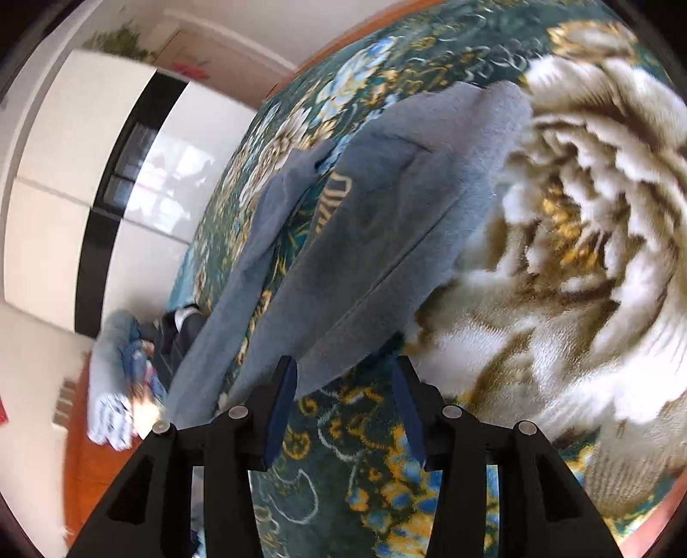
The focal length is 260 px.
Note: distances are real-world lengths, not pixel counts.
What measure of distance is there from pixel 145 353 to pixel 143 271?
27.17 inches

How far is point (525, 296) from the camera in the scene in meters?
0.093

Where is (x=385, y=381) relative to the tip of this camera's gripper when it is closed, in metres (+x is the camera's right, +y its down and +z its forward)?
(0.022, 0.010, 0.009)

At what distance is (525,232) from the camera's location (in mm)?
97

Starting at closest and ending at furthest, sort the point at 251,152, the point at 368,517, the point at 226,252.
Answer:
the point at 368,517
the point at 226,252
the point at 251,152

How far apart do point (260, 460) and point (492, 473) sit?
0.311ft

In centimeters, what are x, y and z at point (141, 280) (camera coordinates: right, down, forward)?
(-146.3, -11.7, 150.7)

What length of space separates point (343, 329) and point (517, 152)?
139 millimetres

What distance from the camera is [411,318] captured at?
13.4 centimetres

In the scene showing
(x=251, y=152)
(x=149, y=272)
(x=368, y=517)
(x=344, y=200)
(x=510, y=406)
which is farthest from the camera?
(x=149, y=272)

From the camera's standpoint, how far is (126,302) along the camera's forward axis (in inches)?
58.86

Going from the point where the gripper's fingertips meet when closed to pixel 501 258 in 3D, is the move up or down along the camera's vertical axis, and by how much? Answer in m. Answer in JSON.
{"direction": "up", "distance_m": 0.054}

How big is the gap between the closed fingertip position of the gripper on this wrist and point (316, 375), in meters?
0.035

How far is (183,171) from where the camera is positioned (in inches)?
53.74

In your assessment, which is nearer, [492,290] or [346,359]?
[492,290]

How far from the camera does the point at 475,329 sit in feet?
0.354

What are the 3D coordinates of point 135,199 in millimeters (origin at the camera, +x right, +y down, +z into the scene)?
(-1380, -644, 1268)

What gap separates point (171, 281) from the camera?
5.379 feet

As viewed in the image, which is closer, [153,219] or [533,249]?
[533,249]

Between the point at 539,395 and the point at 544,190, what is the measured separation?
92 mm

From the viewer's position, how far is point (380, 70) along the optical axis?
0.243 m

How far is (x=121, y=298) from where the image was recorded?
4.812ft

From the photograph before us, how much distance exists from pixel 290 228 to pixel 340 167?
0.128m

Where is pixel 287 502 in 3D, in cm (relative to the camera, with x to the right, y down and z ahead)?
(-4.7, 17.5, 17.0)

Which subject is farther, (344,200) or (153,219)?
(153,219)

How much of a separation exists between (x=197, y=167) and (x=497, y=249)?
6.060 ft

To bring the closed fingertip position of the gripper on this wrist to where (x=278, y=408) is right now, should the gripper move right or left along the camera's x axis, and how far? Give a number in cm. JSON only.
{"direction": "left", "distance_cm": 2.3}
